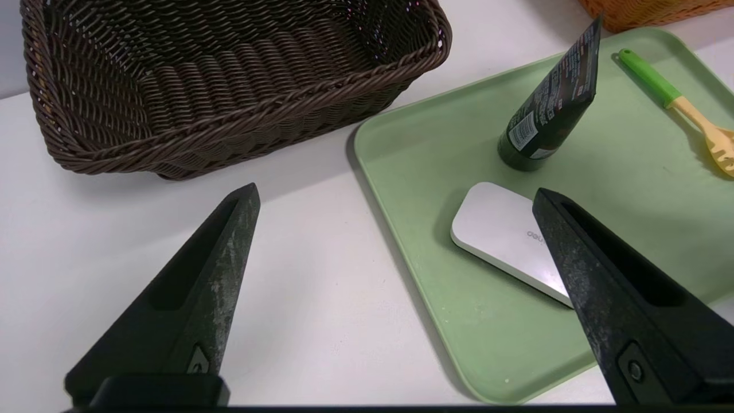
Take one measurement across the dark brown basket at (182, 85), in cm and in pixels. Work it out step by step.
Real span: about 27.0 cm
Edges: (30, 89), (403, 89)
Span in the image = 403 - 30 = 373 px
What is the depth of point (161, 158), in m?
0.240
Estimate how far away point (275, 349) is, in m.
0.285
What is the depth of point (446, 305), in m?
0.298
